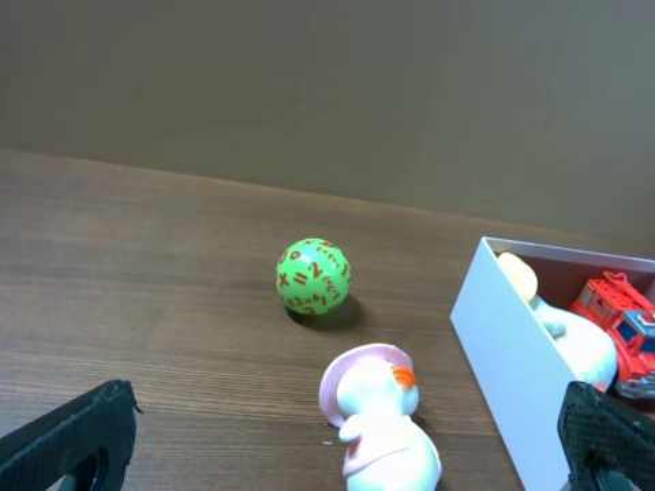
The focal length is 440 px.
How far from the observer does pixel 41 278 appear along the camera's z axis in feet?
1.213

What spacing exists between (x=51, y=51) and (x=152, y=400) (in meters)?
0.437

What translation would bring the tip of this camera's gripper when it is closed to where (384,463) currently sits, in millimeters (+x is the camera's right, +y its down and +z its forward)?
(26, 80, 135)

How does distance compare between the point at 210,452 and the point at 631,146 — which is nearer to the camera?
the point at 210,452

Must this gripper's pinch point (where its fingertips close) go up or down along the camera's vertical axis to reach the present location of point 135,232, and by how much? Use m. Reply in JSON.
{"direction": "up", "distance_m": 0.047}

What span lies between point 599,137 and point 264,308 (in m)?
0.521

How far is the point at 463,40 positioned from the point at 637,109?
0.270 metres

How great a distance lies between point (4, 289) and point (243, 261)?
19.0 cm

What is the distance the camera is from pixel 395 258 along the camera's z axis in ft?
1.642

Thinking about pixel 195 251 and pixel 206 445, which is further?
pixel 195 251

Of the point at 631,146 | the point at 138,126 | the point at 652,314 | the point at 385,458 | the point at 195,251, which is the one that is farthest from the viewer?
the point at 631,146

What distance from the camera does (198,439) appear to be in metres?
0.268

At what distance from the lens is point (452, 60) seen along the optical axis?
0.530 meters

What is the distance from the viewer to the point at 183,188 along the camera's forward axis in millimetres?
555

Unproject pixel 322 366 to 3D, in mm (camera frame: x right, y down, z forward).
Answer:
(-3, 92, 339)

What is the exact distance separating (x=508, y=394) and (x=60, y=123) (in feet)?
1.888

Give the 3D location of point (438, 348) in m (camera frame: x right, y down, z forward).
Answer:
(0.097, 0.089, 0.379)

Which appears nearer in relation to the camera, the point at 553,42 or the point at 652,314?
the point at 652,314

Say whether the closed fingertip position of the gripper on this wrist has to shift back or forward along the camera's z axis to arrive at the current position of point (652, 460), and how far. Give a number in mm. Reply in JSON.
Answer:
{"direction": "back", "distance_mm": 31}

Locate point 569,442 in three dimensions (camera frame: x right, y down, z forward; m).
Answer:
(0.050, 0.041, 0.089)

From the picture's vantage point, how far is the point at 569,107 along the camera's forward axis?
56.7 centimetres

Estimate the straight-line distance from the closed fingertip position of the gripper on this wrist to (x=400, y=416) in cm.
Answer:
18.5

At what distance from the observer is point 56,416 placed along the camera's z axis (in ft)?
0.251

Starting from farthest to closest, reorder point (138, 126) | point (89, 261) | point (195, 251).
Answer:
1. point (138, 126)
2. point (195, 251)
3. point (89, 261)

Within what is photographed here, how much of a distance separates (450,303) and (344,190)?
24.4 centimetres

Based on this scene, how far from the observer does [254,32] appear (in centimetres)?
50.8

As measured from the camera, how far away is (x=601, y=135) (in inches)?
23.23
